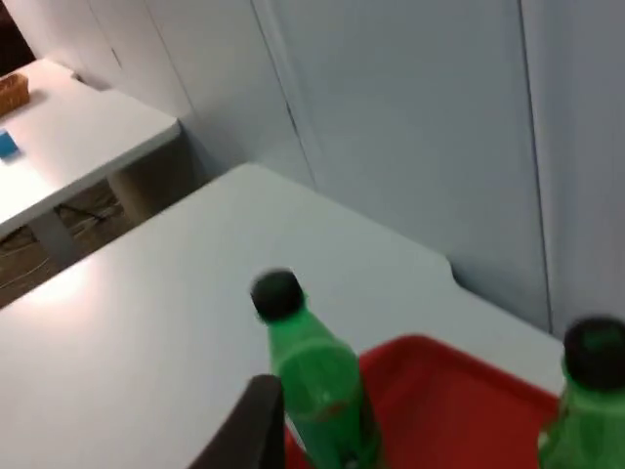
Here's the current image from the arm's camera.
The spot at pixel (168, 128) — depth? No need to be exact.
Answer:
about 125 centimeters
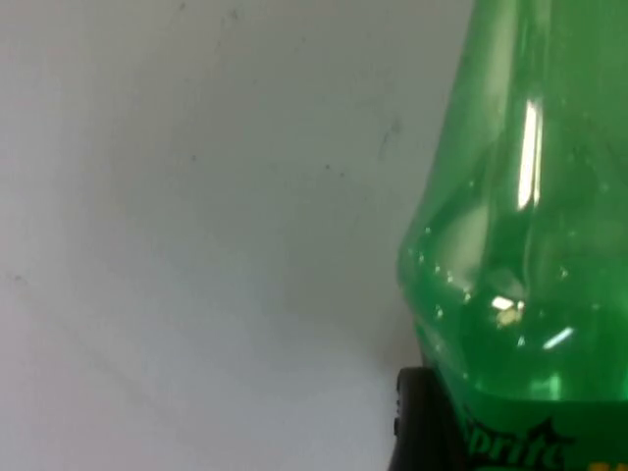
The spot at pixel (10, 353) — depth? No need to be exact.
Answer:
about 13 centimeters
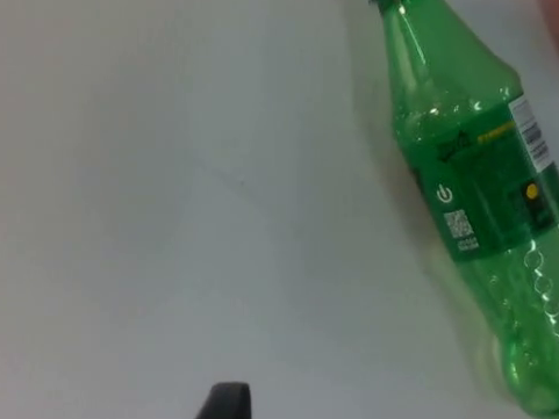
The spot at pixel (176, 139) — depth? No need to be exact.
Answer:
about 32 centimeters
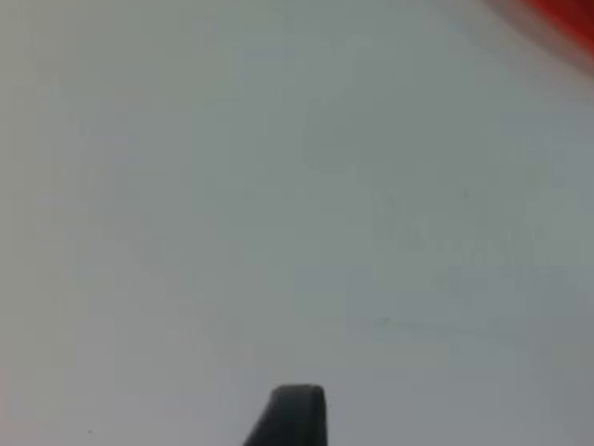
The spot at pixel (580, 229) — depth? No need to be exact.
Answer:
about 48 centimeters
